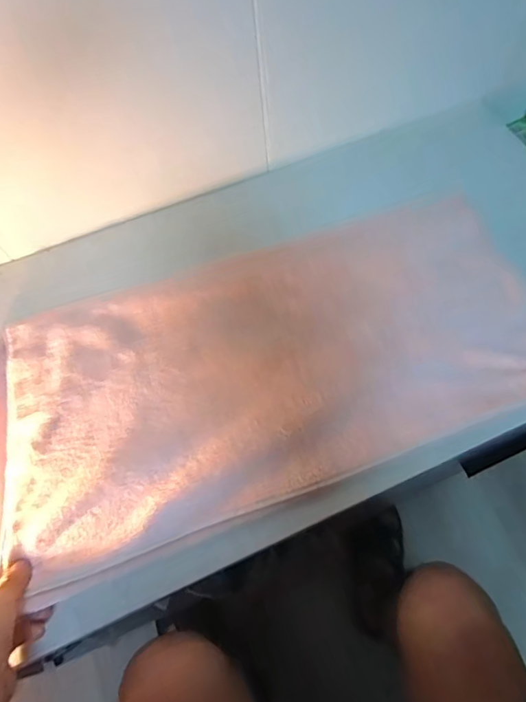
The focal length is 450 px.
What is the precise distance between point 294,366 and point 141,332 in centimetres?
19.1

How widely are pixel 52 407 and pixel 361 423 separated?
1.149 ft

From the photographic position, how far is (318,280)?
586mm

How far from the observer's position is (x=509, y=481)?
885 millimetres

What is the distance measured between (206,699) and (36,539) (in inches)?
8.62

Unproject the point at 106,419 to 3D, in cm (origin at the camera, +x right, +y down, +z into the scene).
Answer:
(-17.5, 7.6, 52.0)

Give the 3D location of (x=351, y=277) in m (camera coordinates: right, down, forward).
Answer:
(0.117, -0.097, 0.592)

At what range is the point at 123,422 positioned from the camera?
1.697 feet

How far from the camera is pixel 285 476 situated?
1.584 feet

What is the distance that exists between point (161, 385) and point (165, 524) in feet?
0.502

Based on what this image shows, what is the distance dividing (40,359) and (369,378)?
1.295 feet

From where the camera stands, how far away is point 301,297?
57.2cm

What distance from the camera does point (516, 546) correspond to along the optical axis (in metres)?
0.849

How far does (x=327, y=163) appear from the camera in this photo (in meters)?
0.853

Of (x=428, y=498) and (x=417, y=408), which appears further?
(x=428, y=498)

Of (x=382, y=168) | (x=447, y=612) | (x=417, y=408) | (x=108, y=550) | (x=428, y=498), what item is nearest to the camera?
(x=447, y=612)

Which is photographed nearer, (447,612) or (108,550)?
(447,612)

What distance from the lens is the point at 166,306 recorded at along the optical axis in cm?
57.4

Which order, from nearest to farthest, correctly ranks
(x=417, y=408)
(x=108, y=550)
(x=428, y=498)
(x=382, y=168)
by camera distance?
(x=108, y=550) < (x=417, y=408) < (x=382, y=168) < (x=428, y=498)

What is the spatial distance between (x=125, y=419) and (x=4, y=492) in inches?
5.47

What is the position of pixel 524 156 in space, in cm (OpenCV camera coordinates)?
(40.6, -30.1, 67.6)

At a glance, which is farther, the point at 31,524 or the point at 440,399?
the point at 440,399

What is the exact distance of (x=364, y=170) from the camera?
31.76 inches
